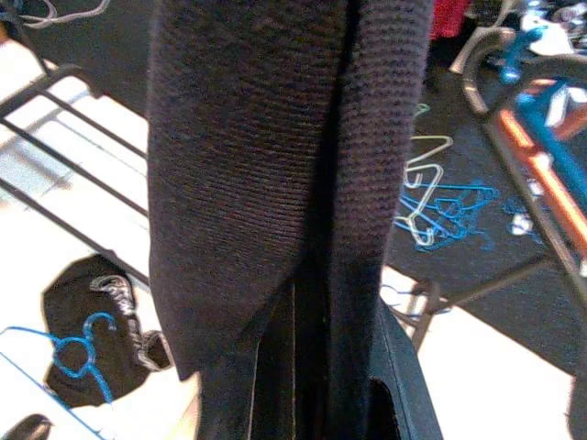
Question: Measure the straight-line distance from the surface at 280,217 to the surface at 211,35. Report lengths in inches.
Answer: About 1.5 inches

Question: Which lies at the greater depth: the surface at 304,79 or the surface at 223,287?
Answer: The surface at 223,287

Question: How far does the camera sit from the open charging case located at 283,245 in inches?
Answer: No open charging case in this image

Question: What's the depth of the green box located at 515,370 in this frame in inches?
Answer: Green box not found

